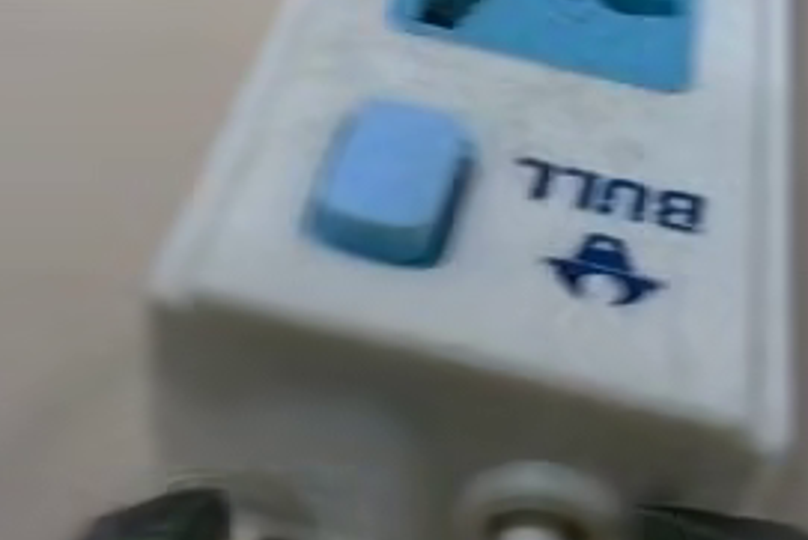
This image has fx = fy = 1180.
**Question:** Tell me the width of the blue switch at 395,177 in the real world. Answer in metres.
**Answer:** I'd put it at 0.013 metres.

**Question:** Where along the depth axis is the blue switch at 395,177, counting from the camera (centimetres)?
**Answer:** About 10.8 centimetres from the camera.

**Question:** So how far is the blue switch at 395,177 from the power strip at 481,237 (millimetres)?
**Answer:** Somewhere around 10 millimetres.

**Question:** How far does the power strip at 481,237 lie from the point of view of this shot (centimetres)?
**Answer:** Depth: 10.9 centimetres.

